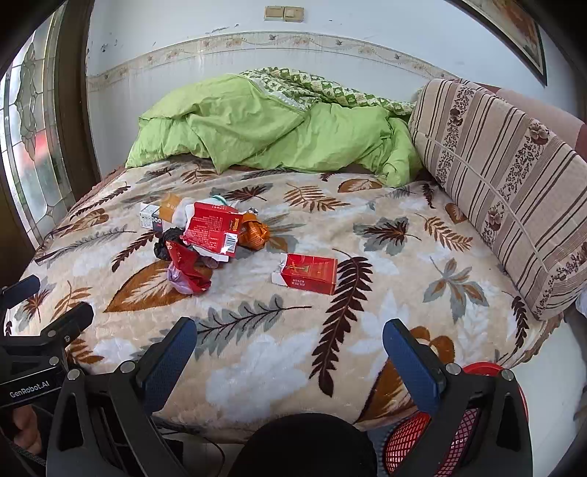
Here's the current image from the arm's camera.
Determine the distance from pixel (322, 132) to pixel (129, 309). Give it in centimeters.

71.9

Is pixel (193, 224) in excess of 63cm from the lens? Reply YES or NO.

NO

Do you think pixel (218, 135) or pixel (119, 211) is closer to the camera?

pixel (119, 211)

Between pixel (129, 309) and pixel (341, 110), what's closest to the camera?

pixel (129, 309)

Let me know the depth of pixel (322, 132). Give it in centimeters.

66.7

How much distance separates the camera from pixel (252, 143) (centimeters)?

63.2

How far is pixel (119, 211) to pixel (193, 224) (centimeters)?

32.8

